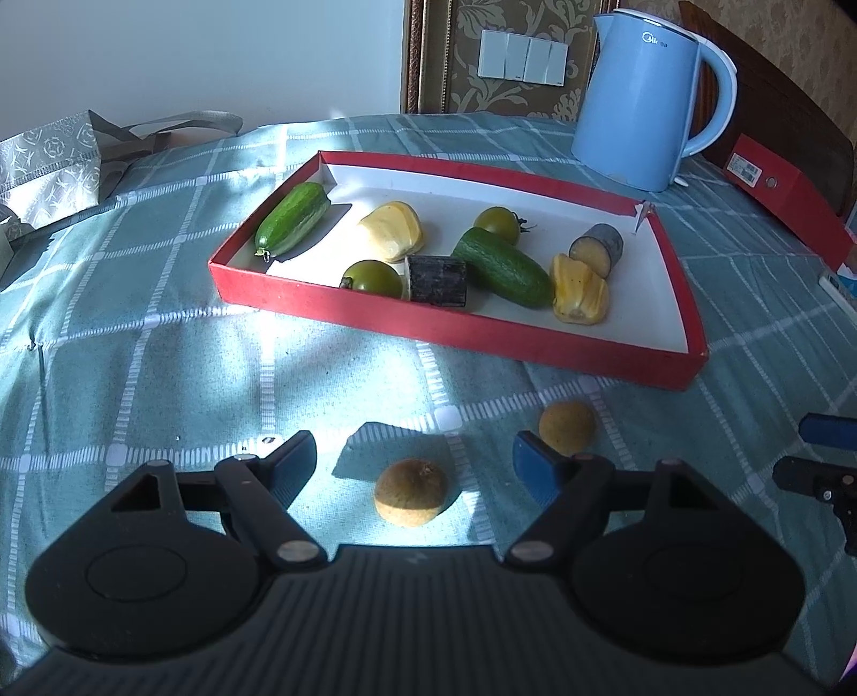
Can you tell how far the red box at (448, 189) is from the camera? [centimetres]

About 34 cm.

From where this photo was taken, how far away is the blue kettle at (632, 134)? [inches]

About 15 in.

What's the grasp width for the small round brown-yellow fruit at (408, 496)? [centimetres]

About 3 cm.

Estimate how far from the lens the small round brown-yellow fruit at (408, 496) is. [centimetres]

About 15 cm.

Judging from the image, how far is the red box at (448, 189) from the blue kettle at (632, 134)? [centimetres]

About 27 cm.

